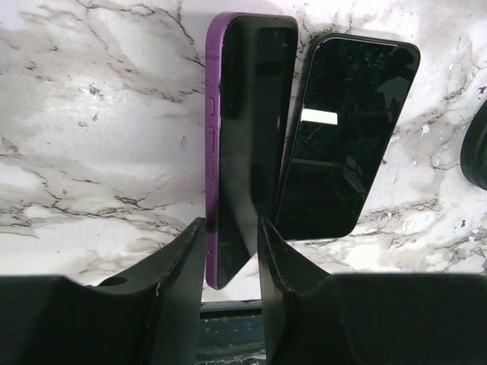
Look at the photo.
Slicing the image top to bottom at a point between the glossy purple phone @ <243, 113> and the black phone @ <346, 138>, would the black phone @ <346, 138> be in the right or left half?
Right.
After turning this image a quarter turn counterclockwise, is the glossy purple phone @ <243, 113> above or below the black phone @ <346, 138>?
Below.
